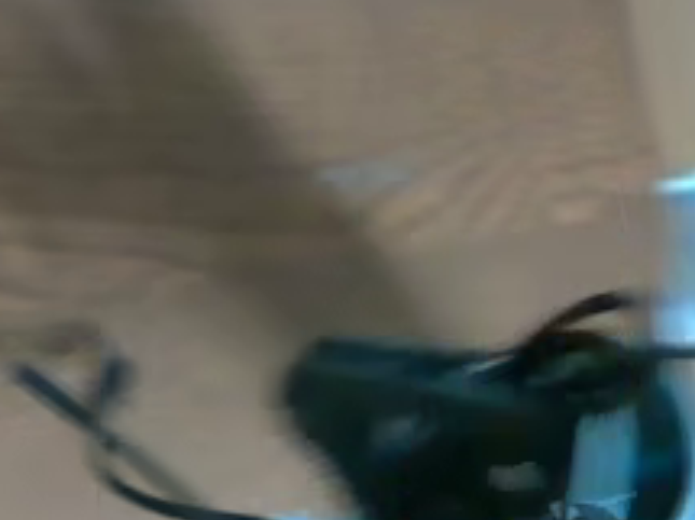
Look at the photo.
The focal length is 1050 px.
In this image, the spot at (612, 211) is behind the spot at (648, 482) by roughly 66.1 cm.
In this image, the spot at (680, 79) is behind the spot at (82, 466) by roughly 60.1 cm.
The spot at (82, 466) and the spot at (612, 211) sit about 61.2 cm from each other.
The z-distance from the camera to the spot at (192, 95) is 48.7 cm.
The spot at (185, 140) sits 48.0 cm from the camera.
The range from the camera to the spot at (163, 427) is 44.2 cm.
